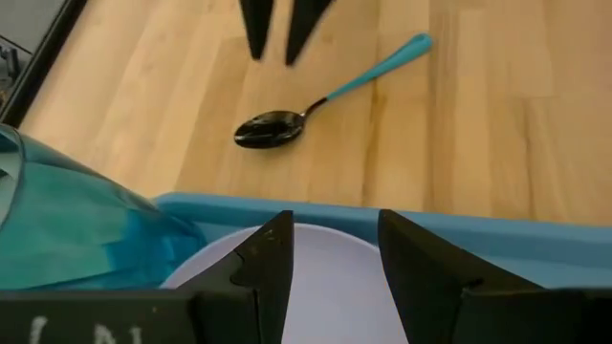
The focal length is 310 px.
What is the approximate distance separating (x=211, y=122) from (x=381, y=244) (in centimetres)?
27.5

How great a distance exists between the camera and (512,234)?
0.19 m

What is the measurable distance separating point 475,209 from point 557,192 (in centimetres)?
5.5

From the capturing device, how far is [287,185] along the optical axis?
0.915ft

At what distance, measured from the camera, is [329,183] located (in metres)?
0.27

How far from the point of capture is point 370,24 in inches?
12.53

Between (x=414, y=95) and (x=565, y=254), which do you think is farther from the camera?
(x=414, y=95)

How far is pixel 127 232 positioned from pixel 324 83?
8.46 inches

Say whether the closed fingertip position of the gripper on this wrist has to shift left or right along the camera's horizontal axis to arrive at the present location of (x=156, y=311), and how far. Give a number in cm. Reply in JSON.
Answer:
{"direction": "left", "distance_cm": 2.8}

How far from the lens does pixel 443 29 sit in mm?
290

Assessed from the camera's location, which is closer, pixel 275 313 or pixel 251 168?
pixel 275 313

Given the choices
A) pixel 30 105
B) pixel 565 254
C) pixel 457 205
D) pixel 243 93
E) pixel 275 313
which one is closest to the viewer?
pixel 275 313

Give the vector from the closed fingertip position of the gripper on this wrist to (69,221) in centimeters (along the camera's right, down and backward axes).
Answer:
(-12.9, 0.4, -4.2)

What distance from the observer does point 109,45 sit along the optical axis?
44.7 centimetres

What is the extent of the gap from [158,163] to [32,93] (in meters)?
0.30

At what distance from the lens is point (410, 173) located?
0.25m

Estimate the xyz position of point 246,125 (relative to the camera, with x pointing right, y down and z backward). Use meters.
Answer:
(-0.058, -0.046, -0.287)

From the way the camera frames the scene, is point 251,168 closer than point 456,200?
No

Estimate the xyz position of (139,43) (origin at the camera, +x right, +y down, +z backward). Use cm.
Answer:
(-23.5, -18.3, -42.5)

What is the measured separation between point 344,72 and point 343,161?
9.7cm

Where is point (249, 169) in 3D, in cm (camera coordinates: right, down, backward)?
(-5.7, -0.5, -29.7)

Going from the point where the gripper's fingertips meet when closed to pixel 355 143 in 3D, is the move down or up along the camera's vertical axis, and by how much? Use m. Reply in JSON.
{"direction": "up", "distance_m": 0.047}

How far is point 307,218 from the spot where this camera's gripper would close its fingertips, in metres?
0.13

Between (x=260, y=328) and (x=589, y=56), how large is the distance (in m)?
0.32

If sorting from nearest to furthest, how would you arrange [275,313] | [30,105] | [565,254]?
[275,313] → [565,254] → [30,105]

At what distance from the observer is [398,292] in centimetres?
9.0

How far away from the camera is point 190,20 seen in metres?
0.41
